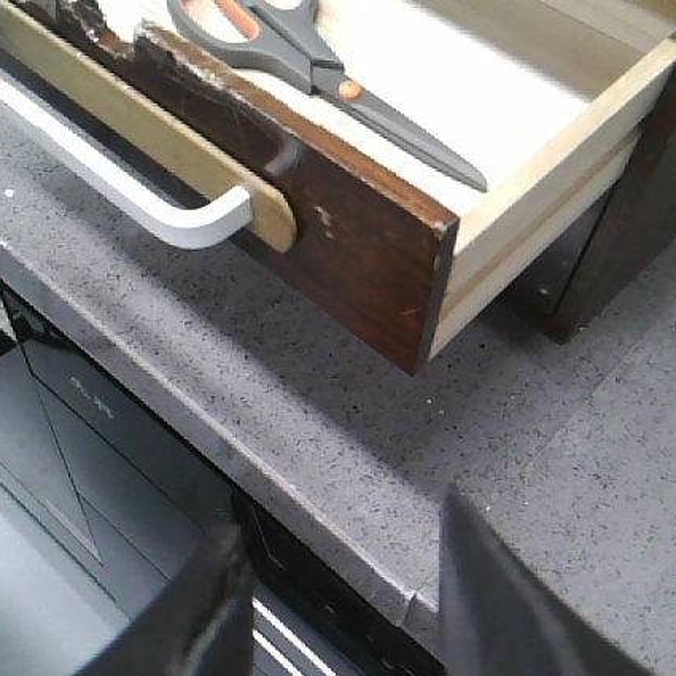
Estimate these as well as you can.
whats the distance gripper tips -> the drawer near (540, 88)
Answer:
The drawer near (540, 88) sits 12.3 inches from the gripper's fingertips.
